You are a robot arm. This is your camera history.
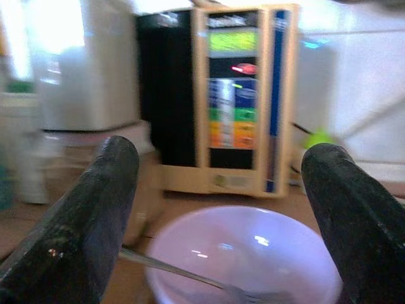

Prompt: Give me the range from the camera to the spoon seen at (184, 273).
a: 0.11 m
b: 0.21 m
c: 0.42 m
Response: b

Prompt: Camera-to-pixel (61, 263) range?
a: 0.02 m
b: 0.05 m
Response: b

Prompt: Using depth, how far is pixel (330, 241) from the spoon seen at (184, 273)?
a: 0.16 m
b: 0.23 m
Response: a

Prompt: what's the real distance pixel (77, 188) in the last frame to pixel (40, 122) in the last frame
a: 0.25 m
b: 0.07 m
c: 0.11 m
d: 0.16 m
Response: a

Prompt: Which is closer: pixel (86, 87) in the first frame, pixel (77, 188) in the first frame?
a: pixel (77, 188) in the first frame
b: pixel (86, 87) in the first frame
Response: a

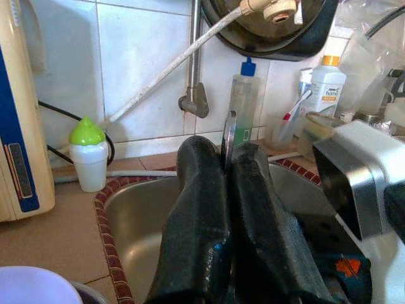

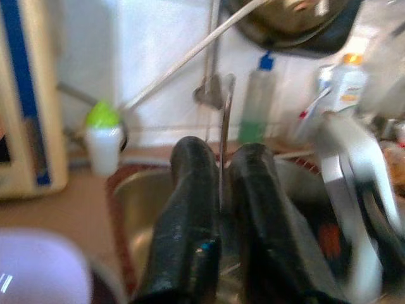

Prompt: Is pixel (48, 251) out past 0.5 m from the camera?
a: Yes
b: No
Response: b

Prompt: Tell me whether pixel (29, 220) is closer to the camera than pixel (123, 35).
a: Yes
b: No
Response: a

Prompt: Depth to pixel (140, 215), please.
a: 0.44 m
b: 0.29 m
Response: a

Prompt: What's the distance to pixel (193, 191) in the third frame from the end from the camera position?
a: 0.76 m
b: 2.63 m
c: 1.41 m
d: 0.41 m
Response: d

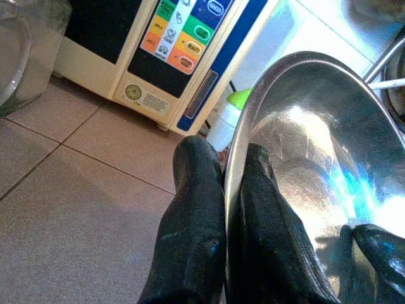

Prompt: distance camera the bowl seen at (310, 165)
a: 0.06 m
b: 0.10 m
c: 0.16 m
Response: c

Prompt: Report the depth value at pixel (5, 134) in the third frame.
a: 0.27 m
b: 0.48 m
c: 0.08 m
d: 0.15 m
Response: a

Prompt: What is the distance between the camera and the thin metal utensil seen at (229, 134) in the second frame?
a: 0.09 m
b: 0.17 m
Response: a

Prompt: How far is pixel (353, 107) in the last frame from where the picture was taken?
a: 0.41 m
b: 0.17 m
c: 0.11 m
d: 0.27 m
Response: b

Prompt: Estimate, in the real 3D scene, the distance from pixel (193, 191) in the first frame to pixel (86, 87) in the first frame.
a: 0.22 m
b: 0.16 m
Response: a

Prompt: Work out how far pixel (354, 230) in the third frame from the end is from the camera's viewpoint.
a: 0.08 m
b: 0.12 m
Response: b

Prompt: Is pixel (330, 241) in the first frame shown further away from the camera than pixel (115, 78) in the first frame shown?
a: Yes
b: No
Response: b

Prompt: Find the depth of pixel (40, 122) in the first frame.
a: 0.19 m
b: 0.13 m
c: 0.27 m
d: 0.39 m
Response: c

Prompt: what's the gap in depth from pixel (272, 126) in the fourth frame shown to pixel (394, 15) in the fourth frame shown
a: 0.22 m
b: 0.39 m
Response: a

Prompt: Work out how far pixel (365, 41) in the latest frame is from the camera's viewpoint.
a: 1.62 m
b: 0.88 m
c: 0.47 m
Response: c

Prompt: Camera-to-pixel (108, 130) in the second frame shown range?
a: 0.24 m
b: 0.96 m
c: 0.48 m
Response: c

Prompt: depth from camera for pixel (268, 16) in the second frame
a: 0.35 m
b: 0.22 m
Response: a

